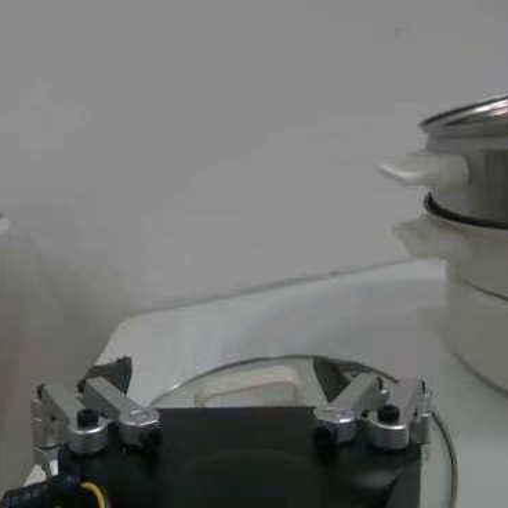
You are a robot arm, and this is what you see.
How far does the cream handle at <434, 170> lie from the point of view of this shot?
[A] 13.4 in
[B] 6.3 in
A
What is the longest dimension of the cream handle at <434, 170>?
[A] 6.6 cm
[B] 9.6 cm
A
